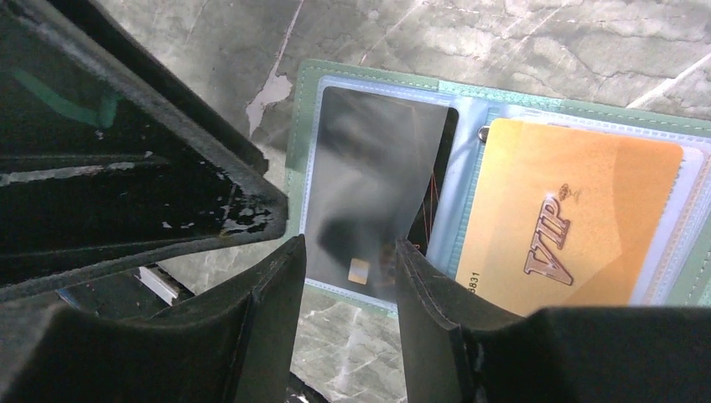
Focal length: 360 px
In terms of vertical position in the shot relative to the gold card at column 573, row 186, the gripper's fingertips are further down.
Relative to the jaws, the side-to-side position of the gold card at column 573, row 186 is 7.4 centimeters right.
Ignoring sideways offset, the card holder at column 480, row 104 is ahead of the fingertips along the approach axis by 3.1 centimeters.
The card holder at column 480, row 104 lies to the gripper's right.
